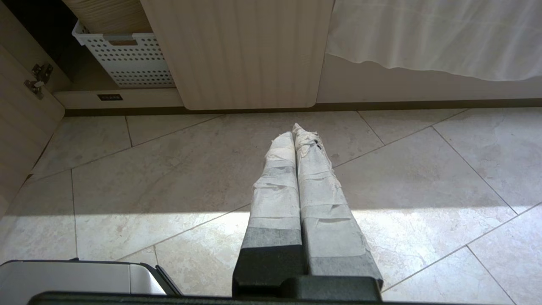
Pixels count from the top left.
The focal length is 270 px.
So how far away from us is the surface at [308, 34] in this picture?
63.6 cm
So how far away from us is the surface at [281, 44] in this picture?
65.8 cm
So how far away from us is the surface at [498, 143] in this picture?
82.3 cm
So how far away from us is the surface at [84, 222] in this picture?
72.8 cm
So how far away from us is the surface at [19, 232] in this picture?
71.8 cm
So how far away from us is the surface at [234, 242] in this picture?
69.1 cm
